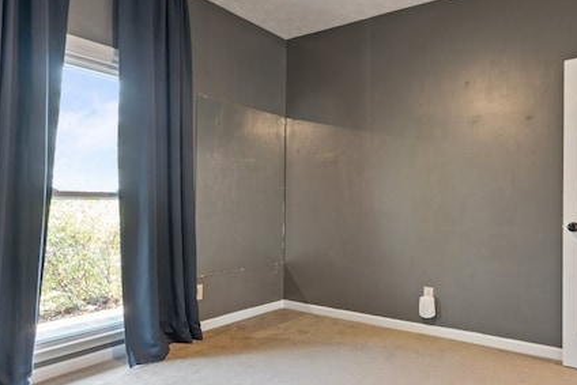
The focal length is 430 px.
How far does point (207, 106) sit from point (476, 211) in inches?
94.3

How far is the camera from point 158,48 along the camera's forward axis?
11.0 ft

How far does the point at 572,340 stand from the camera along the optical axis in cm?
261

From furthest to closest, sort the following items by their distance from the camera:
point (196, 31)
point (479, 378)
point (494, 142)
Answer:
point (196, 31)
point (494, 142)
point (479, 378)

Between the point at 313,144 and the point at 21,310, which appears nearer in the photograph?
the point at 21,310

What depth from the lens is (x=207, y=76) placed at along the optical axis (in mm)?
3805

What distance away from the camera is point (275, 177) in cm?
439

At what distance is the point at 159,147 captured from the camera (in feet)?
10.9

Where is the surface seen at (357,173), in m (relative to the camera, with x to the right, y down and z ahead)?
(0.65, -0.18, 3.95)

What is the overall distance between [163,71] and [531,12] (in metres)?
2.76

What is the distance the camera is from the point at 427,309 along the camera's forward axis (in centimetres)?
336

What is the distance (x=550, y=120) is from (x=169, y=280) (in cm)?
304

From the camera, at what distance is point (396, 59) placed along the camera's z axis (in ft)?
12.1

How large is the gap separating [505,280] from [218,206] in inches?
96.2

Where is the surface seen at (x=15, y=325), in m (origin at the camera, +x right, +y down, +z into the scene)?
(-1.49, 0.74, 2.58)

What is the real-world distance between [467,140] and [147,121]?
241 centimetres

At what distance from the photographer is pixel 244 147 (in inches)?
161

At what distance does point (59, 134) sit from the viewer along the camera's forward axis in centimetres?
296

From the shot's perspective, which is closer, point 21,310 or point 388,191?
point 21,310

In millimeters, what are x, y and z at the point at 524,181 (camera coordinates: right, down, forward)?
(1742, -80, 2962)

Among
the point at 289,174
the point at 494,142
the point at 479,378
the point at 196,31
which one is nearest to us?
the point at 479,378

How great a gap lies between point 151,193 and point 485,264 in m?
2.53

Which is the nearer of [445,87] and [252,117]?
[445,87]
